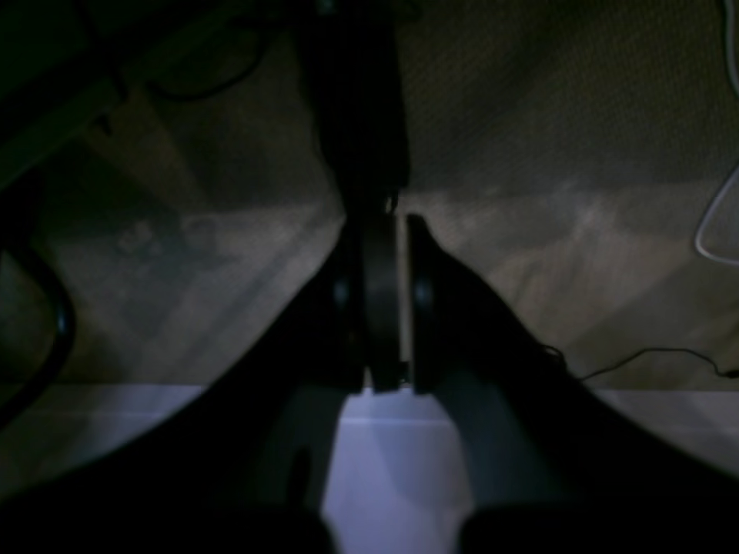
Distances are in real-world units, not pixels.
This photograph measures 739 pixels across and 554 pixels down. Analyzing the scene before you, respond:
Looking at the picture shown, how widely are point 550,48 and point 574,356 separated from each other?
2.299 feet

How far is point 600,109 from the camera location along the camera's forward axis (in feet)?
1.808

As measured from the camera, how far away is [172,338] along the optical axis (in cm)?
114.5

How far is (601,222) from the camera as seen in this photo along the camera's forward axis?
0.685 meters

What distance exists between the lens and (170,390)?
1.384 meters

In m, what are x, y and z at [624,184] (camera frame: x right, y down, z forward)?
(0.396, -0.144, 0.626)

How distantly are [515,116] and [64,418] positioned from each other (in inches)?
61.26

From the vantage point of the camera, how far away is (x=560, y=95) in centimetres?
54.5

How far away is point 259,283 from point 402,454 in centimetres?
56.5

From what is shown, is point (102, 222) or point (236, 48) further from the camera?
point (102, 222)

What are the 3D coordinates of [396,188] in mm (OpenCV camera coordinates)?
(43, -135, 646)

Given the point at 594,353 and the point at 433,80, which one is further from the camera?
the point at 594,353

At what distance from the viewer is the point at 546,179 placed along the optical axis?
64.0cm

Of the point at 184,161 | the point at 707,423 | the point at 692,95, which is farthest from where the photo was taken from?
the point at 707,423

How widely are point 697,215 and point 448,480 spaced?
79.4cm

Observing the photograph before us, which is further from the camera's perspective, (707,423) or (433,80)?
(707,423)

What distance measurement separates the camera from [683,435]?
970 mm

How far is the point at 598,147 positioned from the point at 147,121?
2.256 ft

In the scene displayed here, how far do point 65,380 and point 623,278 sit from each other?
1.612 metres

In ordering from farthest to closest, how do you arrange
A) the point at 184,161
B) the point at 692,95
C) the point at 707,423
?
1. the point at 707,423
2. the point at 184,161
3. the point at 692,95

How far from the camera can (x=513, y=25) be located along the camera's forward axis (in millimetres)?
496

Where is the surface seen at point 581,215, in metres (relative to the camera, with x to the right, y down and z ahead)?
(0.353, -0.103, 0.677)

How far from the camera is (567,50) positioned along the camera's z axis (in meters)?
0.506
